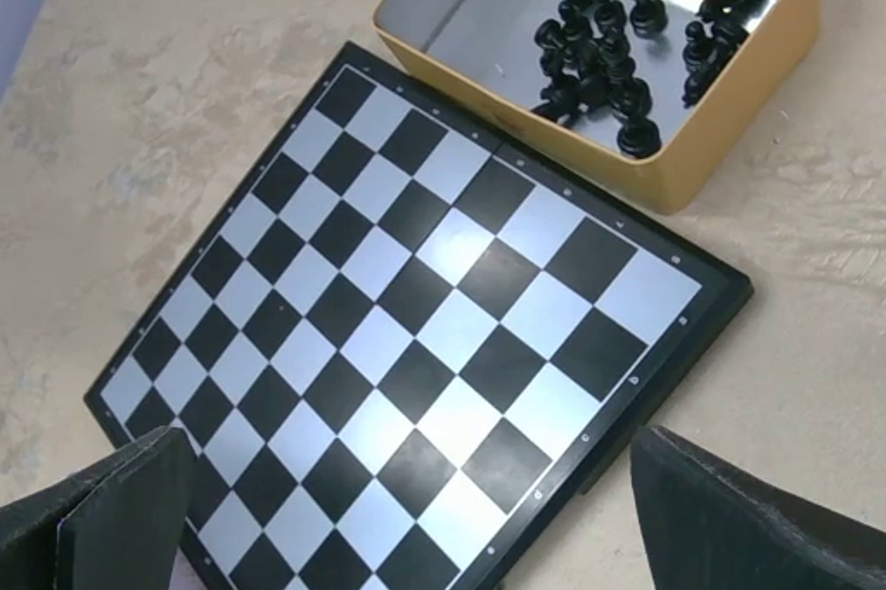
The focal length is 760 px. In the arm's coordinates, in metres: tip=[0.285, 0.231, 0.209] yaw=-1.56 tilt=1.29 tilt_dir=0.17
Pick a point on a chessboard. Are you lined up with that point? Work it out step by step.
Chessboard: pixel (416, 336)
Going straight down, the gripper lands at: (647, 544)
Offset right in the picture ≈ -0.096 m
Offset up in the picture ≈ 0.104 m
Picture right, in the arm's axes = (cos(yaw), sin(yaw)) = (cos(-1.56), sin(-1.56)) = (0.011, -1.000)
Picture up, in the arm's axes = (-sin(yaw), cos(yaw)) = (1.000, 0.011)
Move = offset right * picture right + offset up * picture up = -0.096 * (0.011, -1.000) + 0.104 * (1.000, 0.011) = (0.103, 0.097) m
Target = tip + move = (0.285, 0.231) + (0.103, 0.097) = (0.388, 0.328) m
Length of the move = sqrt(0.103^2 + 0.097^2) = 0.141 m
Lined up (within 0.02 m)? 0.141 >= 0.02, so no
